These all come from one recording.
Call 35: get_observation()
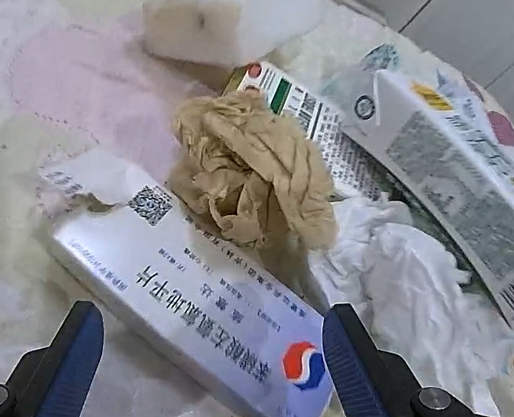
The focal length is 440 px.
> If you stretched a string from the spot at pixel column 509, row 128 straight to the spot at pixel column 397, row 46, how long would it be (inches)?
6.8 in
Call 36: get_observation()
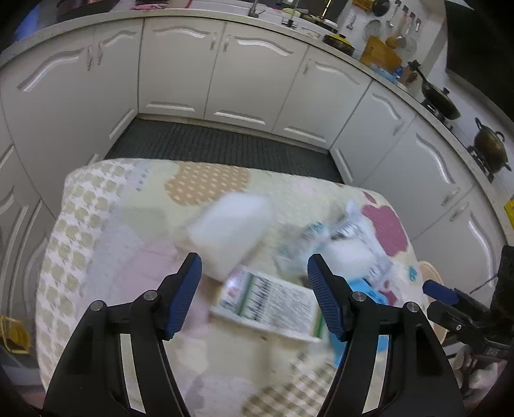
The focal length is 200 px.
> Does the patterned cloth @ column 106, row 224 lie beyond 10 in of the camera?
no
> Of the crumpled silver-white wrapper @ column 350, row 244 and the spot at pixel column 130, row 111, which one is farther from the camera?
the spot at pixel column 130, row 111
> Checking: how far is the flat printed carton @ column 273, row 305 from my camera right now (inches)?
6.2 in
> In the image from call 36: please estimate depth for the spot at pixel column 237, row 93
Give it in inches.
40.3 in
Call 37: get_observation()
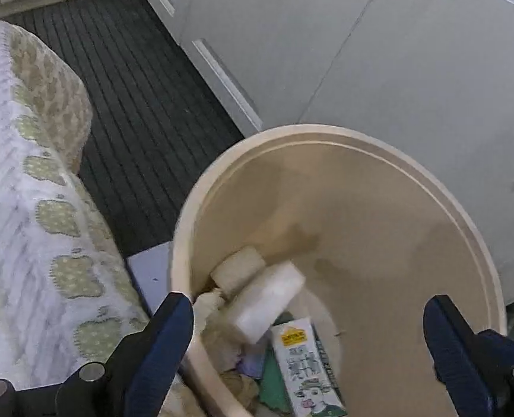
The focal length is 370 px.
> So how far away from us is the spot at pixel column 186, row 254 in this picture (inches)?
7.9 in
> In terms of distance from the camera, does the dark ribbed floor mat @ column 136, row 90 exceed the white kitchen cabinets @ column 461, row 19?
yes
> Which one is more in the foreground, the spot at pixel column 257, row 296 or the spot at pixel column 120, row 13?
the spot at pixel column 257, row 296
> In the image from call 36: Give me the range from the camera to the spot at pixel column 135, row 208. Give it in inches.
7.8 in
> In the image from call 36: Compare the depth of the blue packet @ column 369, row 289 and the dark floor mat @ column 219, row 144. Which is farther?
the dark floor mat
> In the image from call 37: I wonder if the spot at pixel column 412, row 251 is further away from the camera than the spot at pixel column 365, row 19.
no
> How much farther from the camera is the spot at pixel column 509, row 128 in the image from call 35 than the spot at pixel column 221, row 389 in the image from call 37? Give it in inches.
10.0 in
